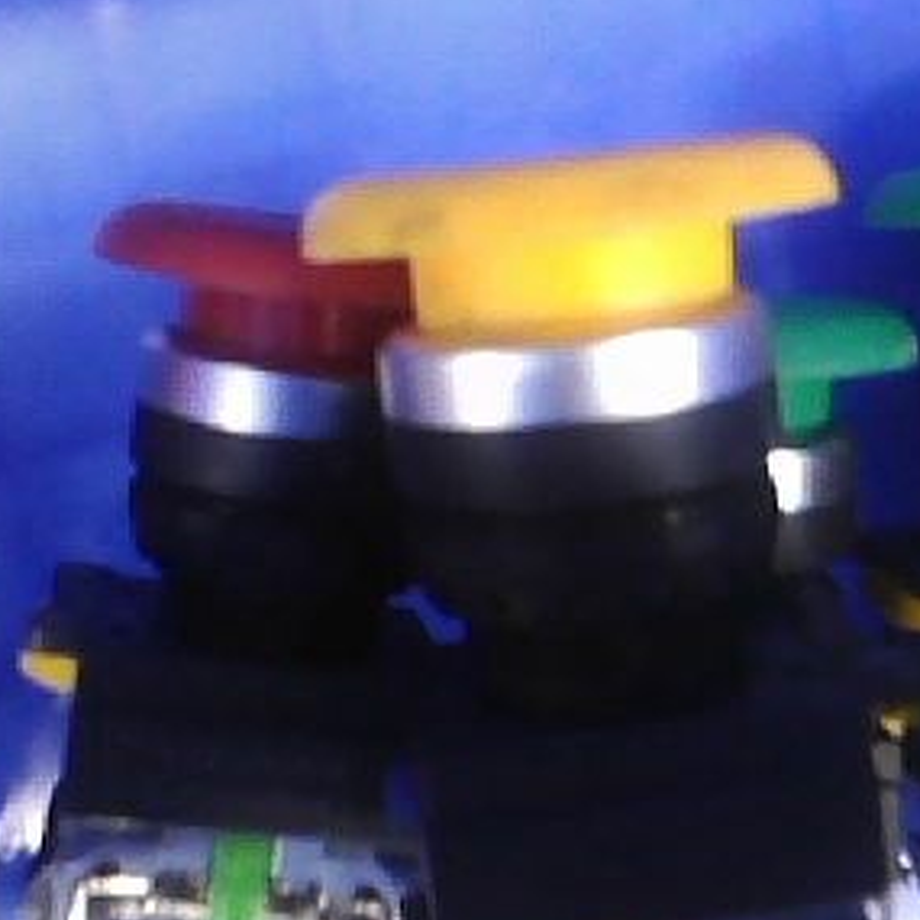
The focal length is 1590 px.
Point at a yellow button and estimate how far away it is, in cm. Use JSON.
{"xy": [595, 243], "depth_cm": 11.8}
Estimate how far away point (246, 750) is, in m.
0.131
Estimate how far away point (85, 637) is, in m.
0.138
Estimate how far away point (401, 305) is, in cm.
13.1
